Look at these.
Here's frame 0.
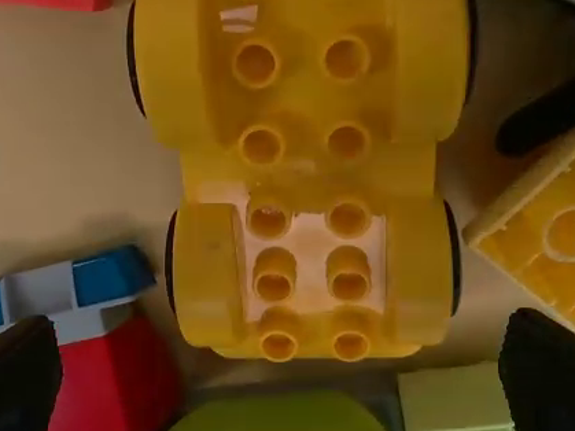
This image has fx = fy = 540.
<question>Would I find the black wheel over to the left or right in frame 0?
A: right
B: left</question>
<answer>B</answer>
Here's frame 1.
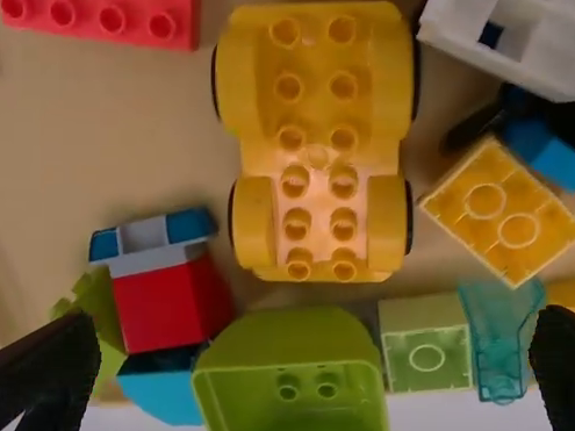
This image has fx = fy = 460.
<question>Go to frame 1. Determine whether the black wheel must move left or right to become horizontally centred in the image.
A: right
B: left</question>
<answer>B</answer>
